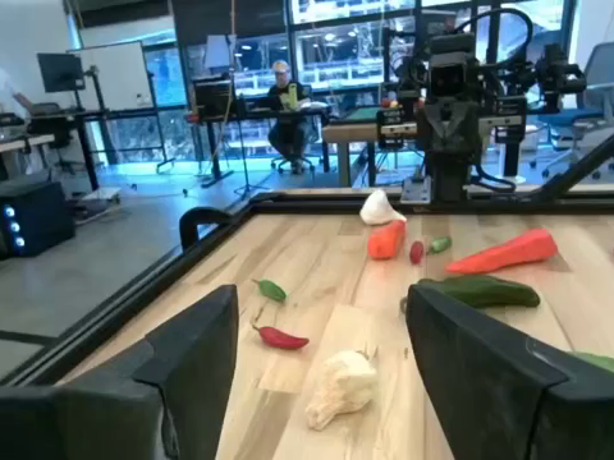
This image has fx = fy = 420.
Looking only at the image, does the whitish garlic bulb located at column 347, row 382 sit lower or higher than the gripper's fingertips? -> lower
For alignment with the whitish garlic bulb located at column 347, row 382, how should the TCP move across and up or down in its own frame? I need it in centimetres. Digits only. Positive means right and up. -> 4, -15
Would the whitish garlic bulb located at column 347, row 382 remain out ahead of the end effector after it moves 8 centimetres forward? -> yes
